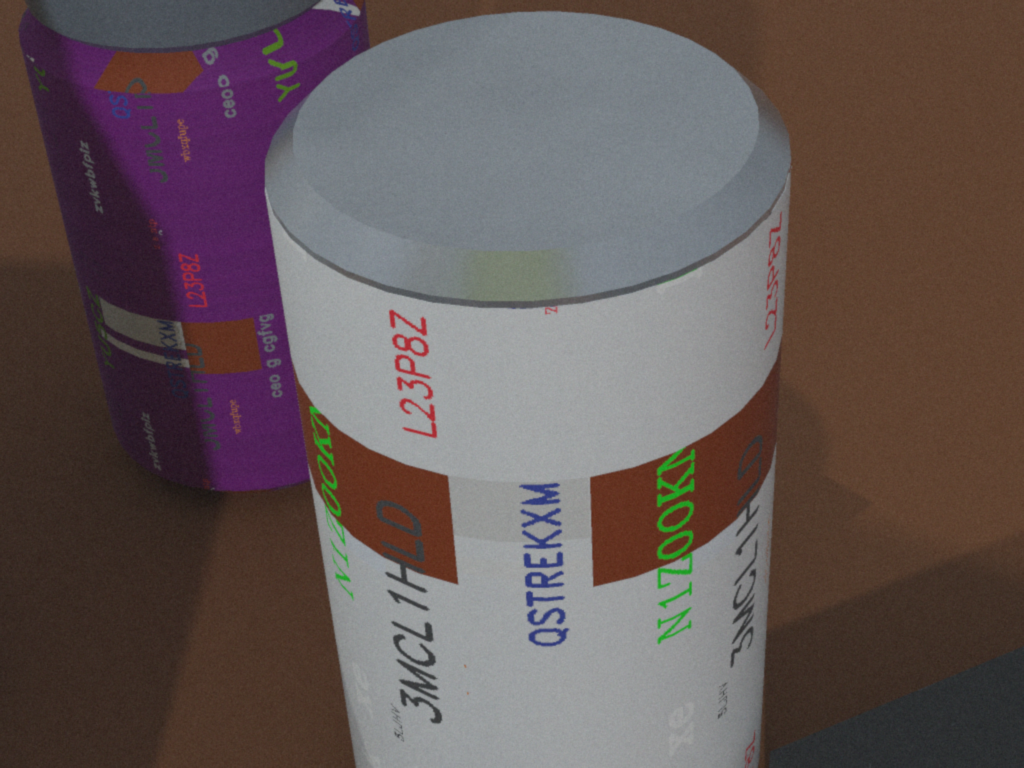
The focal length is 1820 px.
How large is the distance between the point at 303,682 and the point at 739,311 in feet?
0.439

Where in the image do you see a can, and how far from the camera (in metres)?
(539, 388), 0.211 metres

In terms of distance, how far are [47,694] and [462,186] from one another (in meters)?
0.151

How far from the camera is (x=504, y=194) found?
0.699ft

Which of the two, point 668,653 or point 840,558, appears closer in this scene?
point 668,653

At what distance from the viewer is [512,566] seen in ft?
0.751

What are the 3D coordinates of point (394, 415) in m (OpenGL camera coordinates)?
(-0.014, -0.004, -0.219)

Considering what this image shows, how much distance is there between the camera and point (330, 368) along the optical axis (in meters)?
0.223

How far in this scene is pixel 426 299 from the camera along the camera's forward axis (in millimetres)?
205

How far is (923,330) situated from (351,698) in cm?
17.1

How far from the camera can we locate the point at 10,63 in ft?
1.653

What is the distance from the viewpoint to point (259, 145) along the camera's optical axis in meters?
0.305

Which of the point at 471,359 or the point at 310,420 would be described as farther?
the point at 310,420

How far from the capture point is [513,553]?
22.7 cm

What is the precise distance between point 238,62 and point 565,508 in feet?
0.373

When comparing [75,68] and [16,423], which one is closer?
[75,68]

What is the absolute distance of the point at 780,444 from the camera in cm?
36.2

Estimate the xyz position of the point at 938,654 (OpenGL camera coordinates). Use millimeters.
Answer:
(74, -47, -316)
